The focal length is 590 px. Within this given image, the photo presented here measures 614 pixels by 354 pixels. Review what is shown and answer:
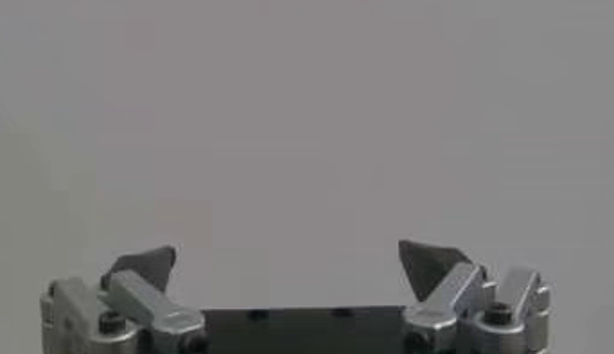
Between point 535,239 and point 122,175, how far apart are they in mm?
436

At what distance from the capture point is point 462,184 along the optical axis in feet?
2.068

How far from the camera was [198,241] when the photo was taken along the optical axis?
2.036 feet

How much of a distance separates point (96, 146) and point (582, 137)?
20.32 inches

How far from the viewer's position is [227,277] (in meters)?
0.620

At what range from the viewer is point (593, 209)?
633 millimetres

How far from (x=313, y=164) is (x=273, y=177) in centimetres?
4.4

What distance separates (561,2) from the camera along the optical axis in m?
0.642

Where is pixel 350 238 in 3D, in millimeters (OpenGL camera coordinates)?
(44, -62, -624)

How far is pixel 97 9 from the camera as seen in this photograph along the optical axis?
2.045 feet

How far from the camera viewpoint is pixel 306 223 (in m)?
0.624

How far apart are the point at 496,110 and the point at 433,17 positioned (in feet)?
0.394

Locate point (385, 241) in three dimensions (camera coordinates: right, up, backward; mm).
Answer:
(79, -66, -625)

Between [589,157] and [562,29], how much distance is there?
0.456 ft

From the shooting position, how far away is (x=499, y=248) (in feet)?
2.061

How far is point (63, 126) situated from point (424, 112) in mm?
387

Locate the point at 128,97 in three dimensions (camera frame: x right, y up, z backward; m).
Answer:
(-0.193, 0.085, -0.623)

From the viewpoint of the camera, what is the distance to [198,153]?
2.045ft
